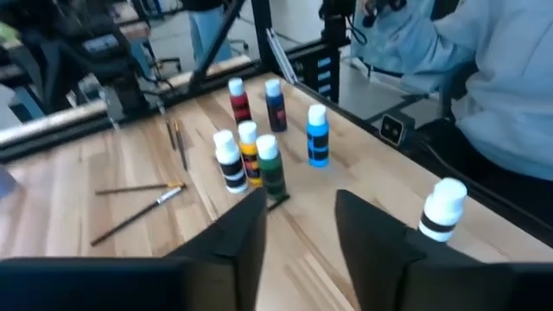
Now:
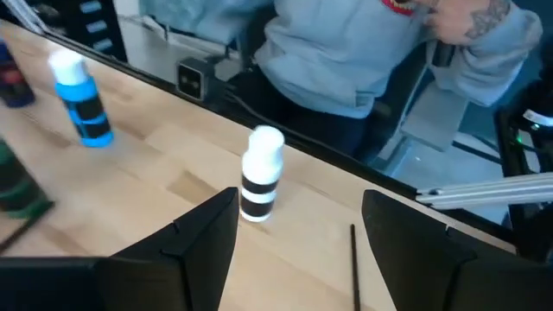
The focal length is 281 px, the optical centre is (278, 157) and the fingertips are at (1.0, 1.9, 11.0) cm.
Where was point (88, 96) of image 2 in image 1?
[322, 133]
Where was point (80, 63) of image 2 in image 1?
[324, 112]
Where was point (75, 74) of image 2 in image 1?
[320, 119]
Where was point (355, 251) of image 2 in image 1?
out of view
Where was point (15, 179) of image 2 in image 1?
[279, 177]
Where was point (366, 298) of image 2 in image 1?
out of view
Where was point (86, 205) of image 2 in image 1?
[305, 203]
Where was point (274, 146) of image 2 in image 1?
[457, 196]
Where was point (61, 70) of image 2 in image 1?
[313, 116]
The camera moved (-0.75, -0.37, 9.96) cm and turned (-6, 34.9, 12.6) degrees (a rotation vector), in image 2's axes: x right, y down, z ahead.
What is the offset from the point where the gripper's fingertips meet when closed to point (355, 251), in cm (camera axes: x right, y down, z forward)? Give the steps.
Match in image 1: out of view, so can't triangulate
Depth: about 26.9 cm
Right of the camera = (x - centre x) * depth / focal length = (355 - 278) * 26.9 / 281 = 7.4 cm
Down from the camera = (y - centre y) * depth / focal length = (251 - 157) * 26.9 / 281 = 9.0 cm
Offset = (right, down, depth) - fingertips = (7.4, 9.0, 26.9) - (1.0, 1.9, 11.0) = (6.4, 7.1, 15.9) cm
If I closed now, would that point be between the fingertips? no
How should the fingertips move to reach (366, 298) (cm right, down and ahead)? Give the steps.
Match in image 1: out of view, so can't triangulate
Depth: about 23.9 cm
Right of the camera: about 7.6 cm
Down from the camera: about 12.1 cm
Offset = (right, down, depth) - fingertips = (7.6, 12.1, 23.9) - (1.0, 1.9, 11.0) = (6.6, 10.2, 12.9) cm
If I closed now, would that point be between the fingertips? no
